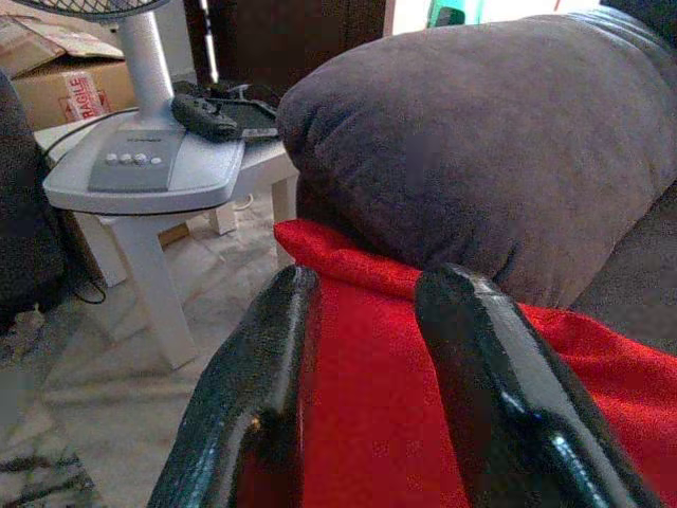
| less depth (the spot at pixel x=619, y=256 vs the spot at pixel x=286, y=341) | The spot at pixel x=286, y=341. |
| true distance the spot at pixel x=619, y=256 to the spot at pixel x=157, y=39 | 59.1 cm. |
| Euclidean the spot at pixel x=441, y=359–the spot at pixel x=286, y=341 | 3.8 cm. |
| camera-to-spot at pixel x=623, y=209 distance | 33.5 cm. |
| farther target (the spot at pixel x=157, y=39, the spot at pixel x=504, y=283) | The spot at pixel x=157, y=39. |
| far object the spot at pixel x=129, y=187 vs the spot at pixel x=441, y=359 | The spot at pixel x=129, y=187. |
